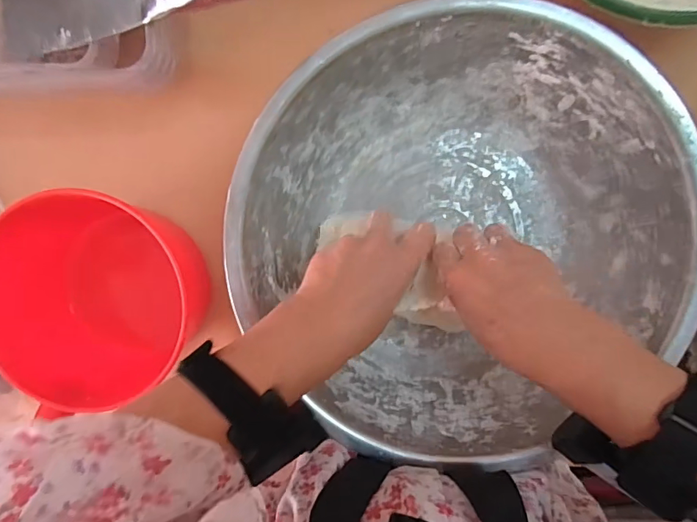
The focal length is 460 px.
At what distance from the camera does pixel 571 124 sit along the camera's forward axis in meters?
0.388

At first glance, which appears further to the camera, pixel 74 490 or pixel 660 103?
pixel 660 103

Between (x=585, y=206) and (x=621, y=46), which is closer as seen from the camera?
(x=621, y=46)

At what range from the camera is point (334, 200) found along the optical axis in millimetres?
442

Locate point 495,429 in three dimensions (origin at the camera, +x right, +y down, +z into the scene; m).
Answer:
(0.121, 0.139, 0.381)

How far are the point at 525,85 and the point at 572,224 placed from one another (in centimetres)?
13.1

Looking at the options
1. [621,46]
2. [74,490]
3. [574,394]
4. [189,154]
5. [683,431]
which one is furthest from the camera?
[189,154]

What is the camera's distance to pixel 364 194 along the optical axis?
0.442 metres

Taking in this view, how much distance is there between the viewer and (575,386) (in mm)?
259

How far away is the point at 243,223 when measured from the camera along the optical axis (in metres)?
0.355

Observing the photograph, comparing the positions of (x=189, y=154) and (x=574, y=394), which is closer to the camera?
(x=574, y=394)

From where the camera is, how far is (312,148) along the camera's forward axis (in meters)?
0.404

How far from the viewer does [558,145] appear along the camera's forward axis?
0.409 meters

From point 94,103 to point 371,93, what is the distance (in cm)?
28.4

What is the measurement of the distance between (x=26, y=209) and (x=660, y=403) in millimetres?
477

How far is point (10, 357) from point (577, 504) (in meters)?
0.495

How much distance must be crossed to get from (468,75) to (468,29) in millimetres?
58

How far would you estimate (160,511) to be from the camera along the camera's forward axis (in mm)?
196

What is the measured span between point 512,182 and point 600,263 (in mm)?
106

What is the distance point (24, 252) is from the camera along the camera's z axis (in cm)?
40.4

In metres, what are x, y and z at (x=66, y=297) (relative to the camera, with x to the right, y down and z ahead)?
(-0.272, 0.035, 0.448)

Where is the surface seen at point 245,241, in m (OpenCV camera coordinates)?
(-0.080, -0.015, 0.358)

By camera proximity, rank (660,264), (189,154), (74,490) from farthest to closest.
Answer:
(189,154)
(660,264)
(74,490)
